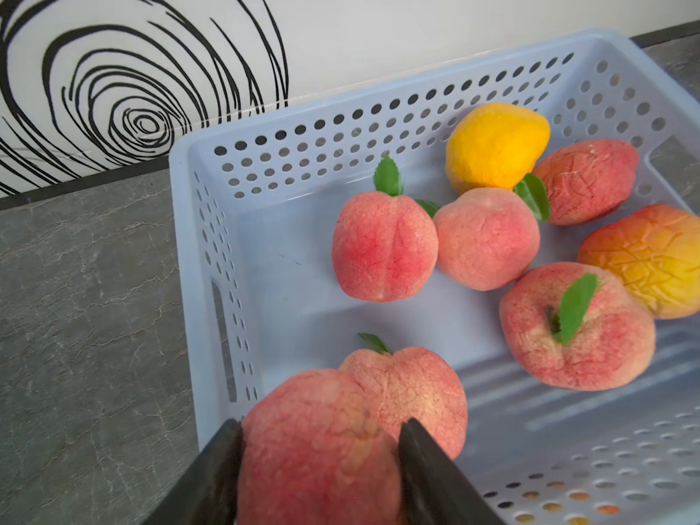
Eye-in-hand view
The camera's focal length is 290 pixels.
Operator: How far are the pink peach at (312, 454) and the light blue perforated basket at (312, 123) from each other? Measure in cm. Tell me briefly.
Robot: ~19.6cm
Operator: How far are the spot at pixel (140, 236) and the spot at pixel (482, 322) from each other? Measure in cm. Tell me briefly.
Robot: ~29.6cm
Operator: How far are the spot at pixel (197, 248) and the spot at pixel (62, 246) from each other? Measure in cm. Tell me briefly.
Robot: ~19.0cm
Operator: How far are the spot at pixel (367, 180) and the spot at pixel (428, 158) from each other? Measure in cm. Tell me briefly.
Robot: ~6.3cm
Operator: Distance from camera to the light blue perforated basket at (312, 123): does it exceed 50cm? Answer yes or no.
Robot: no
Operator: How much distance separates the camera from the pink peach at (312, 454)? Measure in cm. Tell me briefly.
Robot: Depth: 7.7cm.
